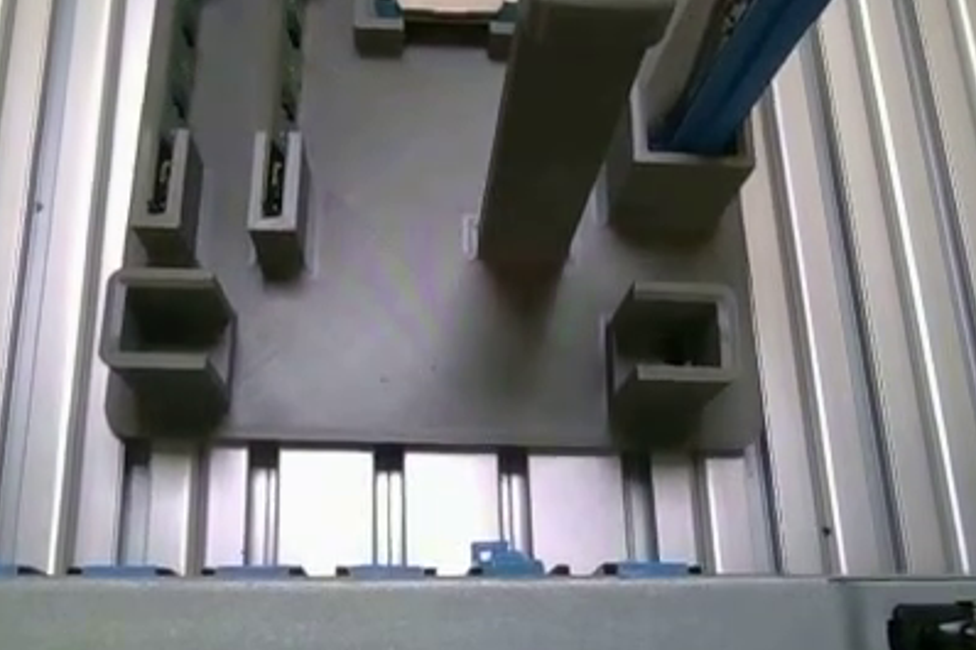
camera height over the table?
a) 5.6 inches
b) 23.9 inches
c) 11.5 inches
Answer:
c) 11.5 inches
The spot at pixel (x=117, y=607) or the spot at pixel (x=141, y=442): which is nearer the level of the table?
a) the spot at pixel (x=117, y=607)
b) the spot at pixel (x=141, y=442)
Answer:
b) the spot at pixel (x=141, y=442)
